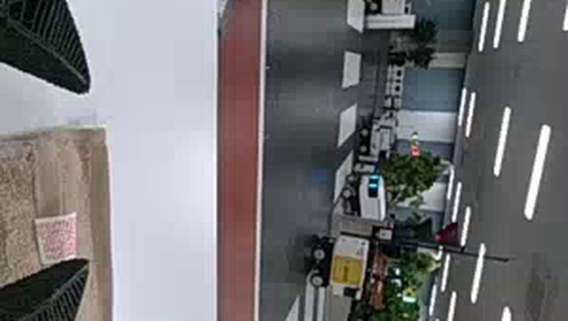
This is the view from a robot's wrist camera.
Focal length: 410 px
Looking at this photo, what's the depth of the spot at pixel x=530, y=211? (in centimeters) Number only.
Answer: 582.1
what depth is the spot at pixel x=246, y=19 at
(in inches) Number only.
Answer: 103.5
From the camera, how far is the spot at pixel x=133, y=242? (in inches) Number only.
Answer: 12.3
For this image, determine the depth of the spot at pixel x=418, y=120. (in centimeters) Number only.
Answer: 1547.0
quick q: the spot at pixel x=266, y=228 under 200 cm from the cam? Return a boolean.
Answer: false
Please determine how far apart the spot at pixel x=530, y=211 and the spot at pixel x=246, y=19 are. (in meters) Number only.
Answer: 5.027
